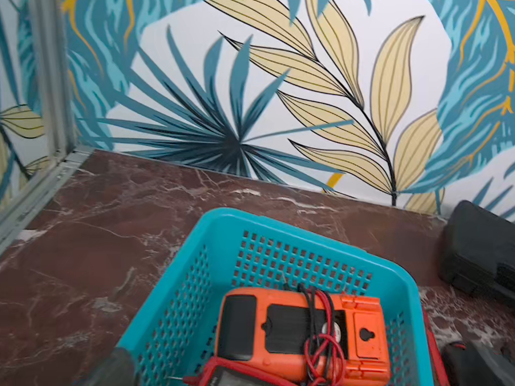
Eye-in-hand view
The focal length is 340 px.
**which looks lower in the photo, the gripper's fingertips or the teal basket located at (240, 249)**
The gripper's fingertips

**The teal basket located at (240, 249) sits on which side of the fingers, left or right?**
Left

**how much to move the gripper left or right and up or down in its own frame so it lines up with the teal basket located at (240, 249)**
73 millimeters left and 190 millimeters down

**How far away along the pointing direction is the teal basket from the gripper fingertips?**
Approximately 273 millimeters

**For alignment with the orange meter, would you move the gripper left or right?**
Left

